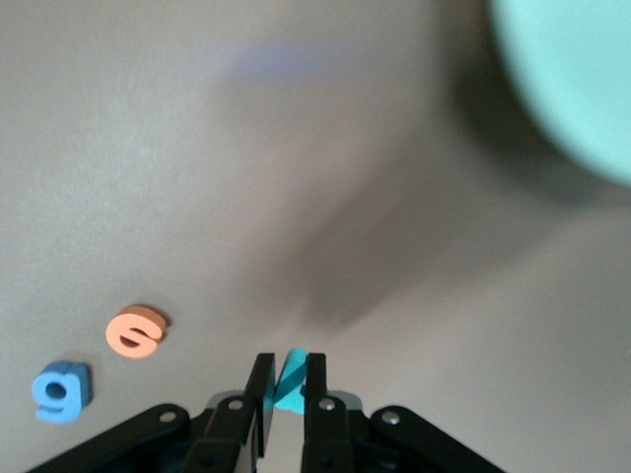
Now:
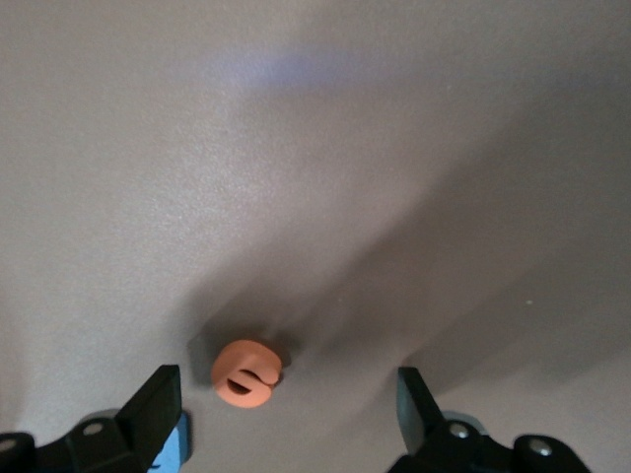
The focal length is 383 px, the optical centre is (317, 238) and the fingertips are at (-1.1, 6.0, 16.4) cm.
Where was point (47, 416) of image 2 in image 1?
out of view
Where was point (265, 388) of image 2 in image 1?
[152, 342]
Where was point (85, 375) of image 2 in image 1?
out of view
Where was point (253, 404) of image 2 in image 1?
[142, 355]
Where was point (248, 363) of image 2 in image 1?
[138, 323]
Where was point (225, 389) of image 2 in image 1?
[118, 344]
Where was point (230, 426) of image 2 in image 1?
[124, 374]
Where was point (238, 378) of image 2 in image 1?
[129, 334]
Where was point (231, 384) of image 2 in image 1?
[123, 340]
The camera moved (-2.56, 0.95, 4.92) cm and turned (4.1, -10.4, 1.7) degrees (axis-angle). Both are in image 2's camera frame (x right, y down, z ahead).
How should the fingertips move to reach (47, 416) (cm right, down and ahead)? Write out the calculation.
In image 1: out of view, so can't triangulate
Estimated depth ≈ 17.2 cm
Right of the camera ≈ -12.3 cm
Down from the camera ≈ 8.1 cm
From the fingertips = (right, down, depth) − fingertips = (-12.3, 8.1, 17.2) − (-1.1, 6.0, 16.4) = (-11.2, 2.1, 0.8) cm
Between the fingers? no
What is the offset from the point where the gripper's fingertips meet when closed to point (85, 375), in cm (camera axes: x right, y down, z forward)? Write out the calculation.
In image 1: out of view, so can't triangulate
Estimated depth ≈ 16.3 cm
Right of the camera ≈ -10.0 cm
Down from the camera ≈ 6.0 cm
From the fingertips = (right, down, depth) − fingertips = (-10.0, 6.0, 16.3) − (-1.1, 6.0, 16.4) = (-8.9, 0.0, -0.1) cm
Between the fingers? no
